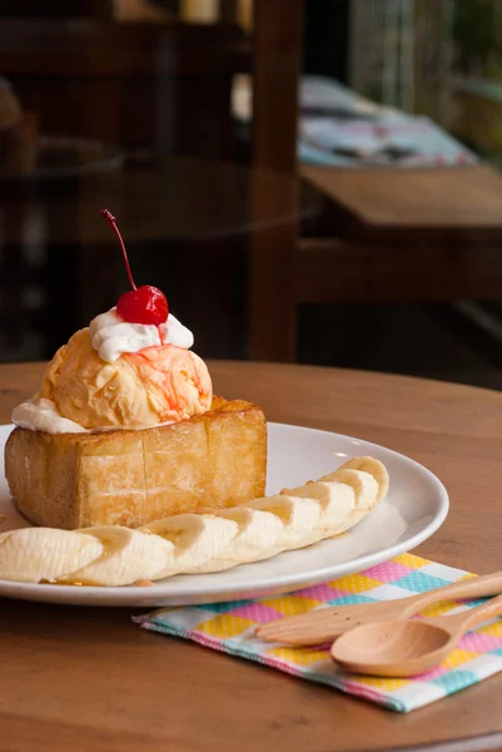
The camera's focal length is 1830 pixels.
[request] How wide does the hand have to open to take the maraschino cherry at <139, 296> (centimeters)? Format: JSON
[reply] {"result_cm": 1.6}
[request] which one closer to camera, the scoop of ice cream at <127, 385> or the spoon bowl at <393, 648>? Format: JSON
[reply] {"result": "spoon bowl"}
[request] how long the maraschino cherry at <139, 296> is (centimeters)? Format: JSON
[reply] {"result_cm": 4.9}
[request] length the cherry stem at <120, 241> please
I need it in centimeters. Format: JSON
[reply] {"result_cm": 3.3}
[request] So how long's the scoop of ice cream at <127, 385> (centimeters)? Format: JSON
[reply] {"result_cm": 6.5}
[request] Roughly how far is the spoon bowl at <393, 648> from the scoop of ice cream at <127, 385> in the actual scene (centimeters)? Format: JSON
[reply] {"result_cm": 15.9}
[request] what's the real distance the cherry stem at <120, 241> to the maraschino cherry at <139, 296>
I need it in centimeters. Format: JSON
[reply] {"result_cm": 2.4}
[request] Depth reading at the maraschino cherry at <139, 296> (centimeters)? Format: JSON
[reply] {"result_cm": 71.0}
